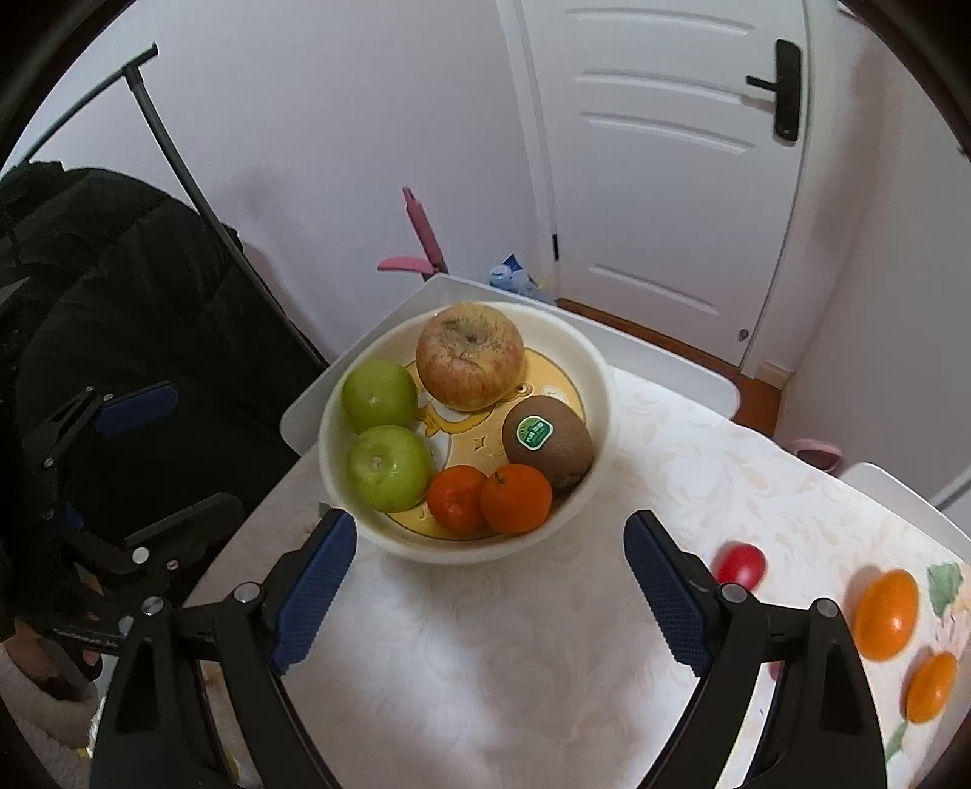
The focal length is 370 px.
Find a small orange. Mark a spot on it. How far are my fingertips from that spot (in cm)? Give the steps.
Where the fingertips would meet: pixel (490, 516), depth: about 12.9 cm
Small orange: pixel (517, 494), depth: about 17.8 cm
Forward = object depth - fingertip depth = 17.8 - 12.9 = 4.9 cm
Right of the fingertips: about 1.4 cm
Down from the fingertips: about 0.3 cm
Straight-line distance = sqrt(forward^2 + right^2 + down^2) = sqrt(4.9^2 + 1.4^2 + 0.3^2) = 5.1 cm
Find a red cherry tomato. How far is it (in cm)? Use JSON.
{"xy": [740, 565], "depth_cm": 15.5}
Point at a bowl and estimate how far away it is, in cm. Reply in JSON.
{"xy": [564, 365], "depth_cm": 26.7}
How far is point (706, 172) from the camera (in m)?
0.69
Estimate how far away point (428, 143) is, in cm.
70.6
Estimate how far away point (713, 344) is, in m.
1.12
